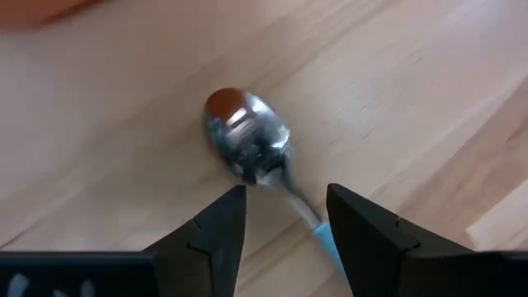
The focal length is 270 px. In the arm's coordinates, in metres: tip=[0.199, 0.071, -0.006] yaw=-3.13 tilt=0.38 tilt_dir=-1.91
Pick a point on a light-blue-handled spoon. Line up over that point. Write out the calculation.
Light-blue-handled spoon: at (247, 141)
Going straight down, the gripper lands at: (286, 194)
Offset right in the picture ~ -0.018 m
Offset up in the picture ~ 0.023 m
Picture right, in the arm's axes = (cos(yaw), sin(yaw)) = (cos(-3.13), sin(-3.13)) = (-1.000, -0.012)
Picture up, in the arm's axes = (-sin(yaw), cos(yaw)) = (0.012, -1.000)
Move = offset right * picture right + offset up * picture up = -0.018 * (-1.000, -0.012) + 0.023 * (0.012, -1.000) = (0.018, -0.023) m
Goal = tip + move = (0.199, 0.071) + (0.018, -0.023) = (0.217, 0.048) m
Length of the move = sqrt(0.018**2 + (-0.023)**2) = 0.029 m
Lined up before moving (within 0.02 m)? 0.029 >= 0.02, so no
